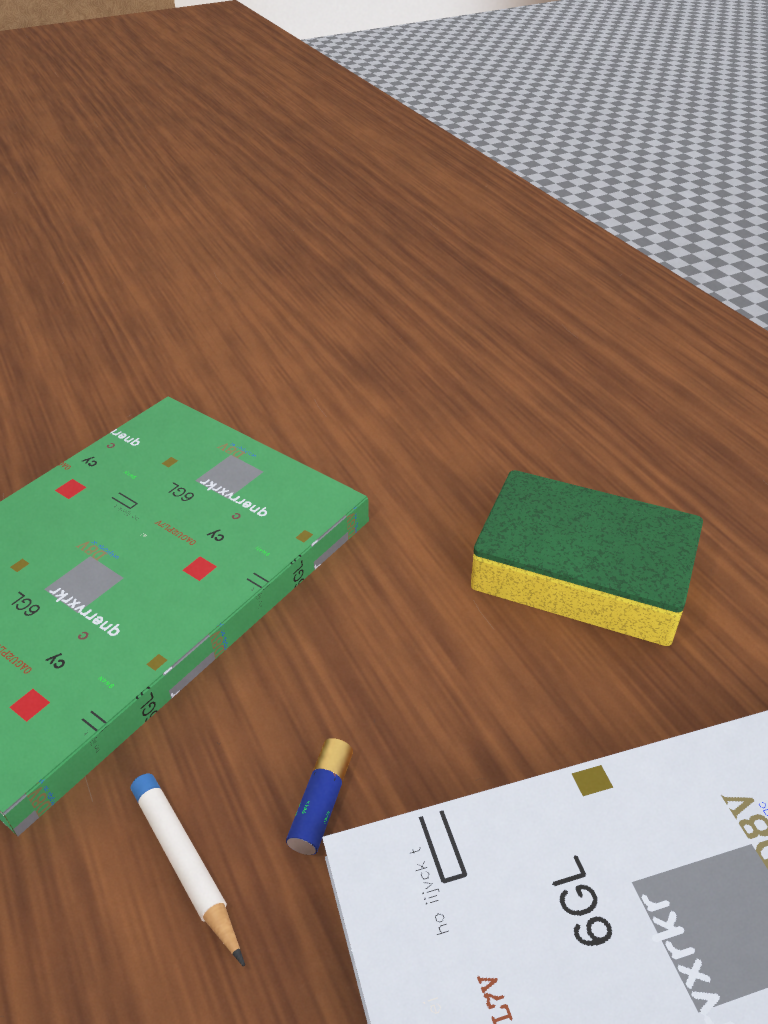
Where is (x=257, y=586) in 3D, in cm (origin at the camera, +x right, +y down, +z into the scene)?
(-6.7, 3.9, 46.3)

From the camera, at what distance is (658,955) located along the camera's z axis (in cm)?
32.7

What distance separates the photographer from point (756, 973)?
1.056ft

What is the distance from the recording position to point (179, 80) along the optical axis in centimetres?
114.7

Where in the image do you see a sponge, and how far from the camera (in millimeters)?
(588, 556), 458 millimeters

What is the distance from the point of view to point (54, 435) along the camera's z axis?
1.944ft

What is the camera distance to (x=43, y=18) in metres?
2.15

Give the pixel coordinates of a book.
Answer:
(141, 583)

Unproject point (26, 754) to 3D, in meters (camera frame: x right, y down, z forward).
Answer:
(-0.159, 0.108, 0.390)

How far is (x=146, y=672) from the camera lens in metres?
0.42

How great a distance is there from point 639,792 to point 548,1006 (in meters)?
0.10

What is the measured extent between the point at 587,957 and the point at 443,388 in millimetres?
396

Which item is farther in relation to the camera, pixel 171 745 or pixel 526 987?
pixel 171 745

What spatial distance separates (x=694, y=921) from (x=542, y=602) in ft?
0.57

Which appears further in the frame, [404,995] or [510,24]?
[510,24]

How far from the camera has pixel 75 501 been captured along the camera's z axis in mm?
514

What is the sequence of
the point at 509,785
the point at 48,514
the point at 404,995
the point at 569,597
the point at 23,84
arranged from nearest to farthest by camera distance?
the point at 404,995 < the point at 509,785 < the point at 569,597 < the point at 48,514 < the point at 23,84

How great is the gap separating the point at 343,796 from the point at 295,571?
0.13 meters

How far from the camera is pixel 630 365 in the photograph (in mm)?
648
